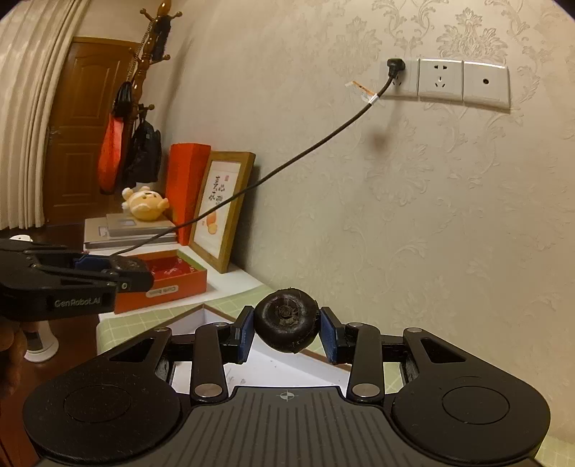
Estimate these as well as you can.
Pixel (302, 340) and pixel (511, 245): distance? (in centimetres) 39.8cm
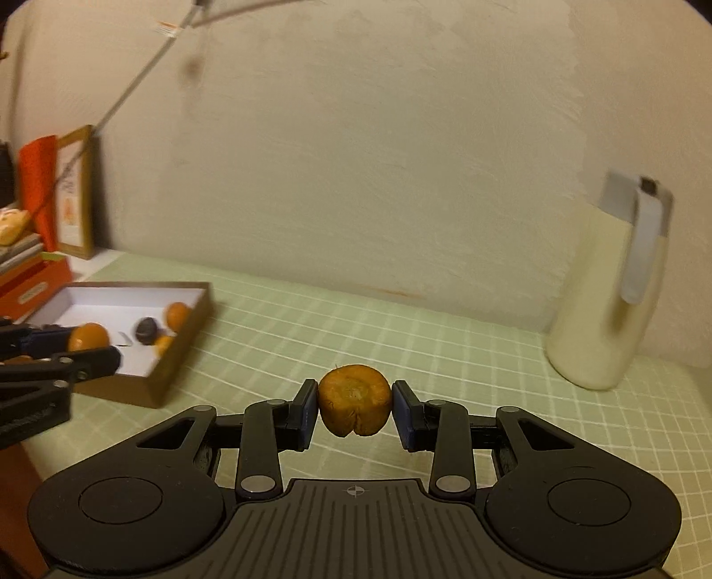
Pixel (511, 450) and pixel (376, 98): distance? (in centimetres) 47.3cm
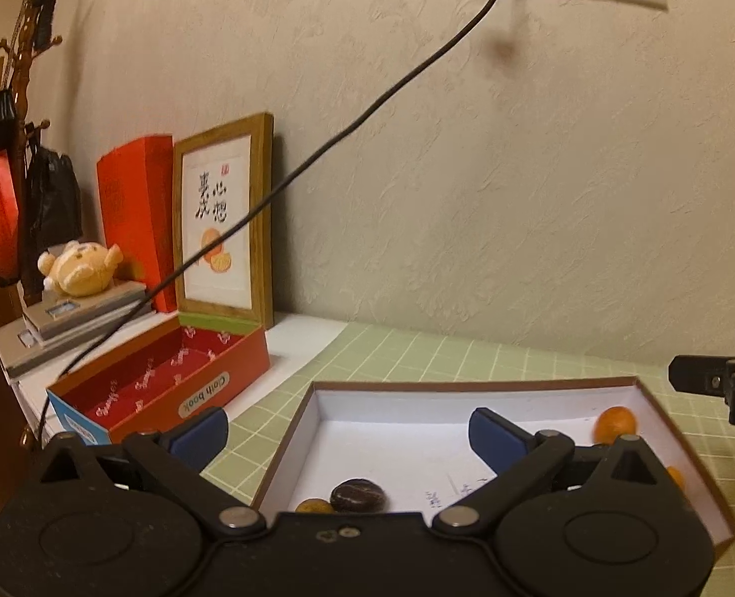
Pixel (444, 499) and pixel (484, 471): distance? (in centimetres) 4.6cm
